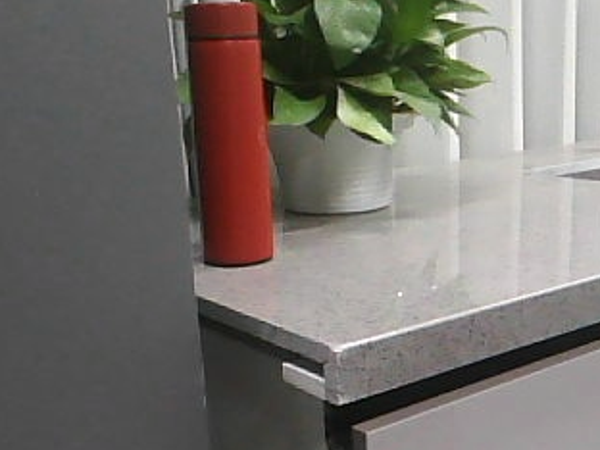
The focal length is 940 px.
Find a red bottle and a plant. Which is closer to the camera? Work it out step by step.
Red bottle: pixel (227, 133), depth ≈ 88.4 cm
Plant: pixel (341, 24), depth ≈ 103.0 cm
Comparison: 88.4 < 103.0
Closer to the camera: red bottle
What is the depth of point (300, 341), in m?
0.721
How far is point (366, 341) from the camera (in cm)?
69.7
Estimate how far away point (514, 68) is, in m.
1.617
